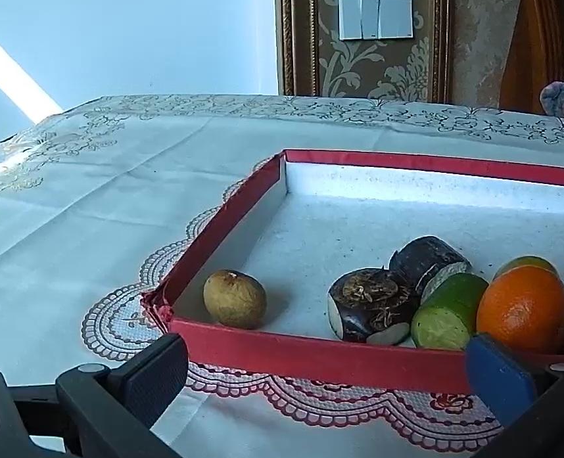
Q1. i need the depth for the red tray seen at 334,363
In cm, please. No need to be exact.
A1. 19cm

